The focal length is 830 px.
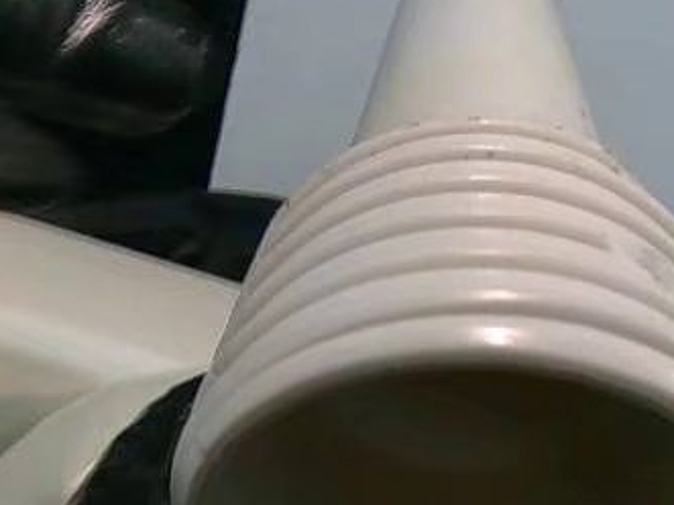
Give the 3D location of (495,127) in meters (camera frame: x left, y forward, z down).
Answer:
(-0.013, 0.068, -0.010)

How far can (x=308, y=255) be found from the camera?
6.3 cm

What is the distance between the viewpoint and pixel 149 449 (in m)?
0.070

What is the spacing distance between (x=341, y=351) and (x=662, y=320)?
23mm

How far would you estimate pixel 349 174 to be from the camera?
0.226 feet

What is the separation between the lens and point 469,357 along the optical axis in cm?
5.1

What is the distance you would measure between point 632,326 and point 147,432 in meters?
0.042

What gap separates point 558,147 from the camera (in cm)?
6.7

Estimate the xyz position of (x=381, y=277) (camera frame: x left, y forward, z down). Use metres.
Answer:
(-0.003, 0.057, 0.002)

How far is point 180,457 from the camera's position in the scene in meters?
0.063

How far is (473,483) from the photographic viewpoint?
8.2cm

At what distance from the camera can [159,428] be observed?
72 mm

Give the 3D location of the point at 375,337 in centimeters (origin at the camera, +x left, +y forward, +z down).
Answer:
(-0.3, 5.3, 0.6)

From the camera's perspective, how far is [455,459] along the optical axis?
0.085 metres
